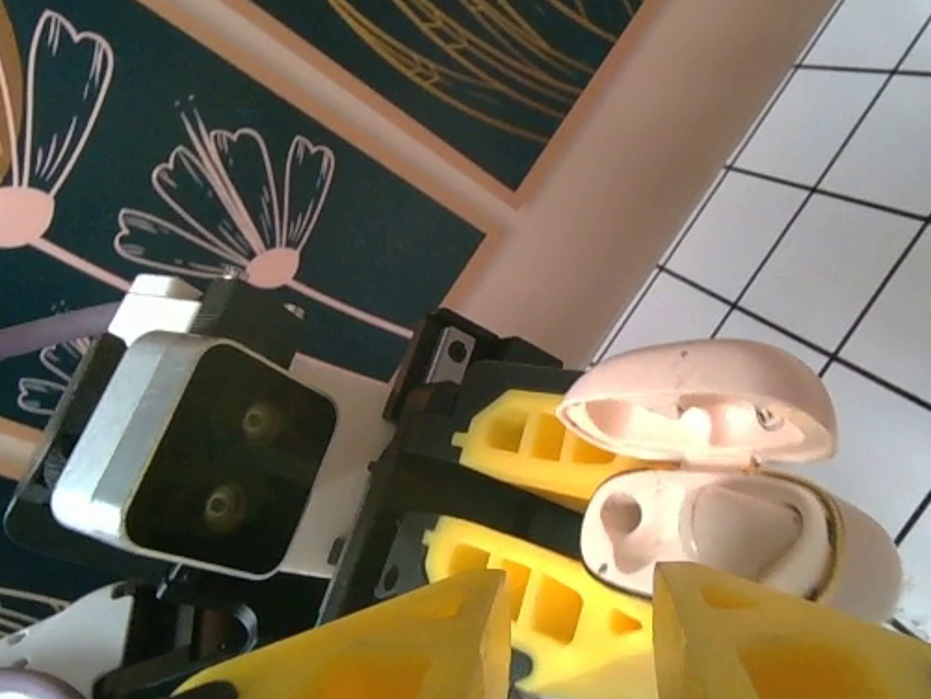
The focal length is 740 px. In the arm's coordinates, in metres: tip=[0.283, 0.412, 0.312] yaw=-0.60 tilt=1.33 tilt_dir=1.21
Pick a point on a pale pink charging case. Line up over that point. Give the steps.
Pale pink charging case: at (786, 538)
Spot straight below the gripper: below the picture
Offset right in the picture ≈ 0.016 m
Offset up in the picture ≈ 0.014 m
Picture right, in the arm's axes = (cos(yaw), sin(yaw)) = (cos(-0.60), sin(-0.60)) = (0.825, -0.565)
Picture up, in the arm's axes = (-sin(yaw), cos(yaw)) = (0.565, 0.825)
Move = offset right × picture right + offset up × picture up = 0.016 × (0.825, -0.565) + 0.014 × (0.565, 0.825) = (0.021, 0.003) m
Target = tip + move = (0.283, 0.412) + (0.021, 0.003) = (0.304, 0.415) m
Distance to move = √(0.021² + 0.003²) = 0.021 m
Already lined up (within 0.02 m)? 0.021 ≥ 0.02, so no
